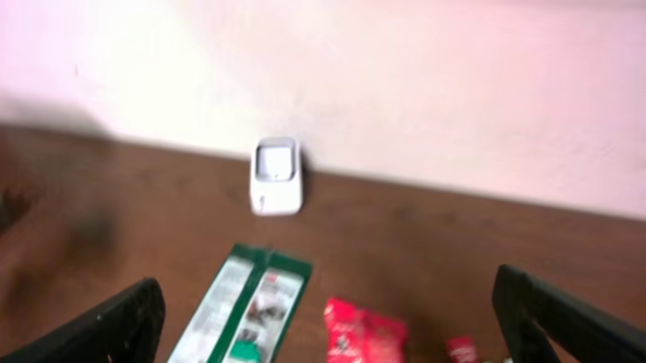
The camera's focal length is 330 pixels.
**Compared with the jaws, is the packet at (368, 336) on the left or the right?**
right

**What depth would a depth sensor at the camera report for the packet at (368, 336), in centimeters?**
42.2

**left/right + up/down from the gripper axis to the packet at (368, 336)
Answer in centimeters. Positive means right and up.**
[6.2, -28.8]

